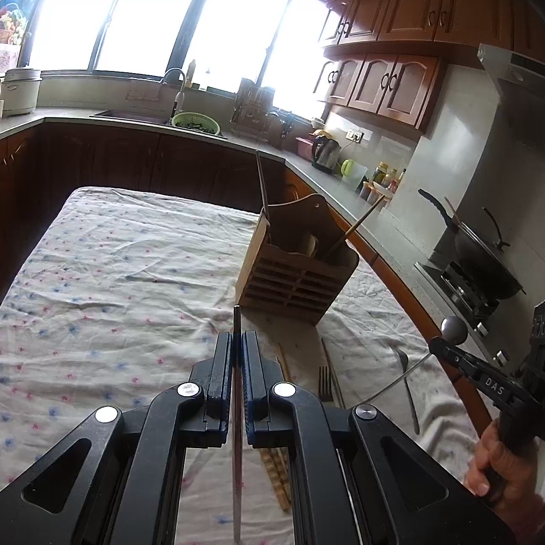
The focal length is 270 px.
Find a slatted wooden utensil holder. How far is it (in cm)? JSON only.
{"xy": [281, 281], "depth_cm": 36.7}
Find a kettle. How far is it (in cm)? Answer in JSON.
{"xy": [326, 149], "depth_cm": 149.1}
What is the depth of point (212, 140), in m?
1.311
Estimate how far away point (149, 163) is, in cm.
132.6
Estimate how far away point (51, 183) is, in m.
1.239
